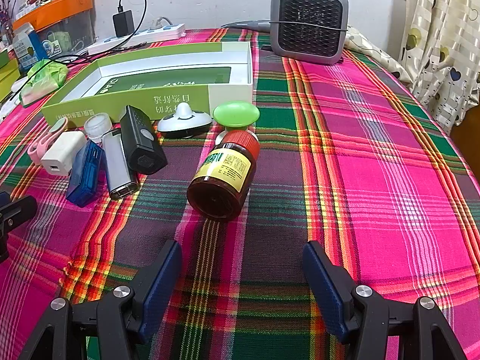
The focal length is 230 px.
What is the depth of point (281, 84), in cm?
25.8
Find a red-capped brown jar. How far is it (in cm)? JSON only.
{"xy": [218, 191], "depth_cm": 11.7}
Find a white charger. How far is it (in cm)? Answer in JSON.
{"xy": [58, 160], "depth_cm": 14.8}
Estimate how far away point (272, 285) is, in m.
0.111
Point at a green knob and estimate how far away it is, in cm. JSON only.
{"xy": [236, 114], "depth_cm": 15.8}
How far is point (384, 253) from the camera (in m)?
0.119
